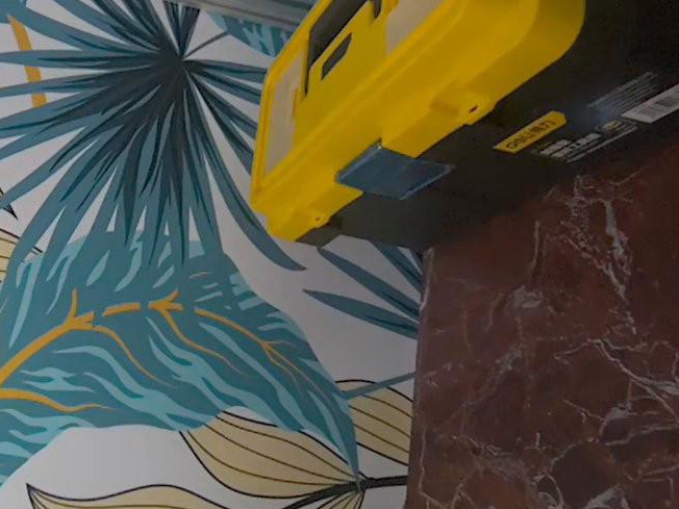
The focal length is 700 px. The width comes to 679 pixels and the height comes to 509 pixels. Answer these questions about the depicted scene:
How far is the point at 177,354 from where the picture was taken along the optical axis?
2.312 ft

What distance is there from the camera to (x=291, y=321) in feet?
2.52

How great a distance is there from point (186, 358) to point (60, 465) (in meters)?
0.16

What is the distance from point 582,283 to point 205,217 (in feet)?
1.12

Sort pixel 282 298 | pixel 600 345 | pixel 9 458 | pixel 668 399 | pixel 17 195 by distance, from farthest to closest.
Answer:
1. pixel 282 298
2. pixel 17 195
3. pixel 9 458
4. pixel 600 345
5. pixel 668 399

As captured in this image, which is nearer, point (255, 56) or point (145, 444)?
point (145, 444)

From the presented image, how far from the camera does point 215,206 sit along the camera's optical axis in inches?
29.69

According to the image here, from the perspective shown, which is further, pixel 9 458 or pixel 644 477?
pixel 9 458

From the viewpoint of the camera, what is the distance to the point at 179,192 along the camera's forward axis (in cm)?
73.9

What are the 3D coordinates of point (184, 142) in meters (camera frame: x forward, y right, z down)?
(0.753, -0.164, -0.114)

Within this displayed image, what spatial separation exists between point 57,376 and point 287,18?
1.479 ft

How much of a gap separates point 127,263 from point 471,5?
414 millimetres

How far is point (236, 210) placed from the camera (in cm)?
76.5

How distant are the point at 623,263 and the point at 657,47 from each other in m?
0.15

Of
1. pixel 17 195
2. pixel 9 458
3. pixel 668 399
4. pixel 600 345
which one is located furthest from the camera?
pixel 17 195

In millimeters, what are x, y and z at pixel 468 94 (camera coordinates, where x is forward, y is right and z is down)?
(465, 67, -89)

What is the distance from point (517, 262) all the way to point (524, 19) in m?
0.27

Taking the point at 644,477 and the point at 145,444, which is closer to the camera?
the point at 644,477

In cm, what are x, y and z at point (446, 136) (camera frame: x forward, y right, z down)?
(50.8, 6.0, -7.2)

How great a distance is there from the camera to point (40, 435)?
0.62m

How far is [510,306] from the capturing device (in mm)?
640

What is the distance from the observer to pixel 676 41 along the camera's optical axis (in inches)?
17.77

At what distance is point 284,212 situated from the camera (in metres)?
0.66
